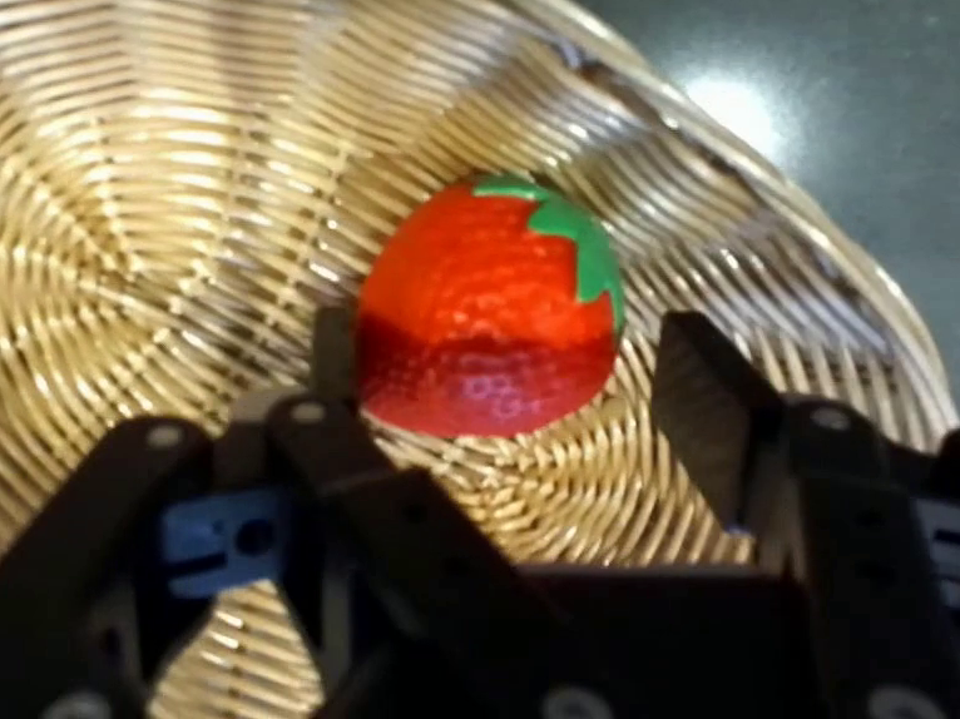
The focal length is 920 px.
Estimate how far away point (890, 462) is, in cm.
11.6
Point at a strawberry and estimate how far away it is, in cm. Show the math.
Location: (489, 307)
Opposite edges: (356, 306), (620, 306)
Apparent size = 620 − 356 = 264 px
Real size ≈ 4.6 cm
Distance from the camera = focal length × real size / apparent size = 920 × 4.6 / 264 = 16.0 cm
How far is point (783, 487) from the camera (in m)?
0.12
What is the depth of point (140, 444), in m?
0.11
